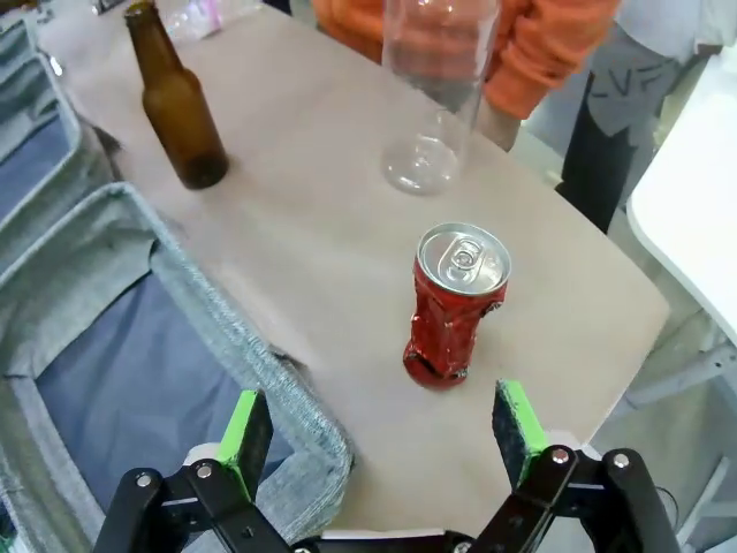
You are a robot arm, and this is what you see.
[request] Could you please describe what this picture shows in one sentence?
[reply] A two-fingered gripper with green-edged tips is above a table holding a crumpled red can, a brown bottle, a clear plastic container and grey fabric bins, with a person in orange standing at the far side.
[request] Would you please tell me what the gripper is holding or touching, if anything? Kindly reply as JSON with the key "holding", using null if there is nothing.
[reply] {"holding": null}
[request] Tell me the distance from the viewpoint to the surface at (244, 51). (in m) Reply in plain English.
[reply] 0.488m from the camera.
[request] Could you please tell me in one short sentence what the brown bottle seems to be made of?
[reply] It seems to be made of glass.
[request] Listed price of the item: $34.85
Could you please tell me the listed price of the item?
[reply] It is $34.85.
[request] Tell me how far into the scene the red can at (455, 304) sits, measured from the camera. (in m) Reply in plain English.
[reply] Estimated at 0.212m.
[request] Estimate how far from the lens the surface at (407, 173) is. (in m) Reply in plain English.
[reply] Close to 0.382m.
